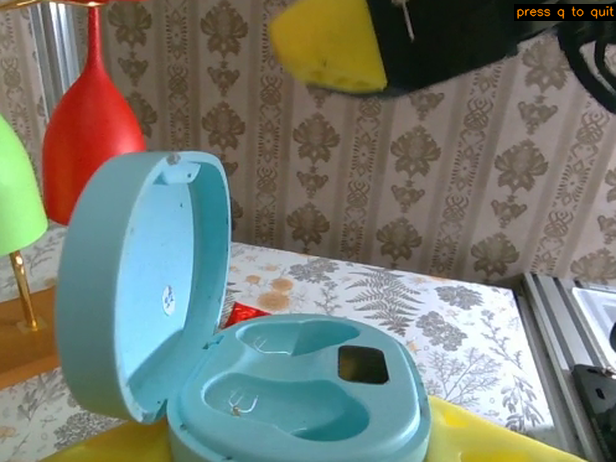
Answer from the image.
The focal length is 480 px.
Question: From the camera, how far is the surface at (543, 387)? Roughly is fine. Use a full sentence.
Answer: The z-distance from the camera to the surface at (543, 387) is 0.50 m.

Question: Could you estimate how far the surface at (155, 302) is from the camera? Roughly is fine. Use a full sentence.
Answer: The camera is separated from the surface at (155, 302) by 0.08 m.

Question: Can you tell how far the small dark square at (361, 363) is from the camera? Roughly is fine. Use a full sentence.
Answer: Relative to the camera, the small dark square at (361, 363) sits at a depth of 0.08 m.

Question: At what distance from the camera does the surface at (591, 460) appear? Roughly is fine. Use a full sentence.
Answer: Seen from the camera, the surface at (591, 460) lies at a depth of 0.41 m.

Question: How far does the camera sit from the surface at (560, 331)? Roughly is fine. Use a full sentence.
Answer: The camera is separated from the surface at (560, 331) by 0.59 m.

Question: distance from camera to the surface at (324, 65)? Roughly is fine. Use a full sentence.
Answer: Looking through the camera, the surface at (324, 65) is about 0.21 m away.

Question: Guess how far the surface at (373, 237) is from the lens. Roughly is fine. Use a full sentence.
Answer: The z-distance from the camera to the surface at (373, 237) is 0.74 m.

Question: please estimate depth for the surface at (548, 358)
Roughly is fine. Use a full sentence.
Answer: By my estimate, the surface at (548, 358) is 0.54 m from the camera.

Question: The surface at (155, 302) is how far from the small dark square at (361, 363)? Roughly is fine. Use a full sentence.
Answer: A string stretched from the small dark square at (361, 363) to the surface at (155, 302) would measure 0.04 m.

